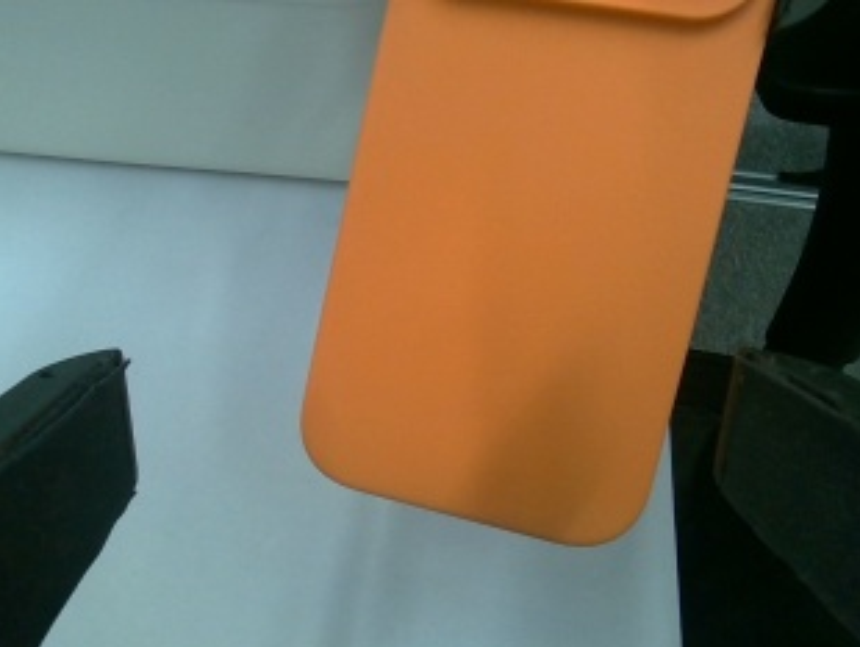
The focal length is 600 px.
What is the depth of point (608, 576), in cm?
18.3
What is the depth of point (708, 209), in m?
0.12
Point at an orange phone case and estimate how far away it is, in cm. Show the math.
Pixel: (553, 118)
Edges: (351, 192), (703, 281)
Size in pixels = √((703 − 351)² + (281 − 192)²) = 363 px
Real size ≈ 7.2 cm
Depth = focal length × real size ÷ size in pixels = 600 × 7.2 ÷ 363 = 11.9 cm
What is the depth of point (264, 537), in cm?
19.5
